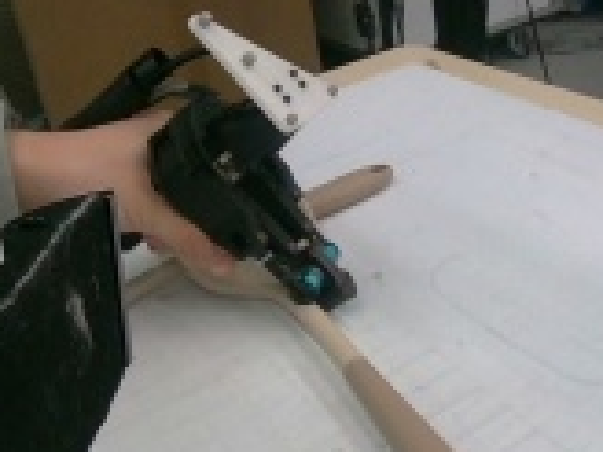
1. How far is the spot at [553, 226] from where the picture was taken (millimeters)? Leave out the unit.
503
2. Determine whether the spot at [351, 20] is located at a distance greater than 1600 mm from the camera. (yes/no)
Yes.
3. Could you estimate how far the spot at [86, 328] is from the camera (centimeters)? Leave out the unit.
8.8
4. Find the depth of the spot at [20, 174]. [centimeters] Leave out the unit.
42.0
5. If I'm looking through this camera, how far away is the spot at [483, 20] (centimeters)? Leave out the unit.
159.0
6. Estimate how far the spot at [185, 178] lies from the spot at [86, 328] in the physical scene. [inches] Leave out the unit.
13.1
